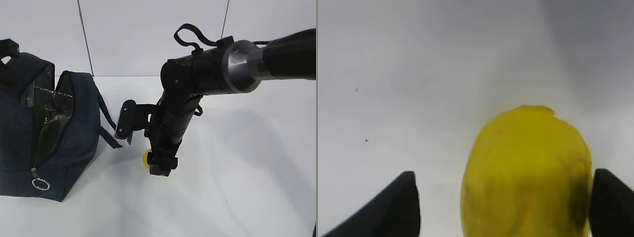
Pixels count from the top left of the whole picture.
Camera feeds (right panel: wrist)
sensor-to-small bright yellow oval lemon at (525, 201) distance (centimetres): 11.2
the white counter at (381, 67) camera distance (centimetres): 14.6
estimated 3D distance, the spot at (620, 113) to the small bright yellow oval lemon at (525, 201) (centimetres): 6.8
